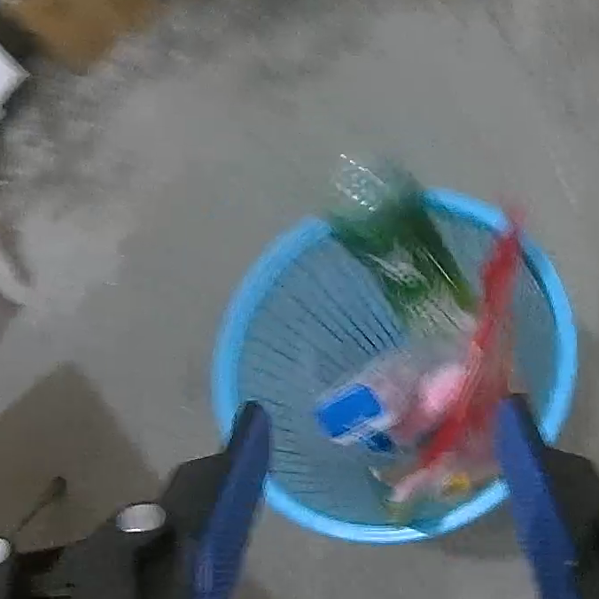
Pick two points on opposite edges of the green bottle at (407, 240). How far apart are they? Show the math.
Real span ≈ 5.5 cm
Opposite edges: (362, 263), (435, 227)
Span in the image = √((435 − 362)² + (263 − 227)²) = 81 px
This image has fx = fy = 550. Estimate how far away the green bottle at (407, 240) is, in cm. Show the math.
Depth = focal length × real span / span in the image = 550 × 5.5 / 81 = 37.3 cm
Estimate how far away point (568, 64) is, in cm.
68.6
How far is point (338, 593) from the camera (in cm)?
48.2
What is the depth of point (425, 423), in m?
0.391
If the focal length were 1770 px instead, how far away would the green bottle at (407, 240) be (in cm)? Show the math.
Depth = focal length × real span / span in the image = 1770 × 5.5 / 81 = 120.2 cm
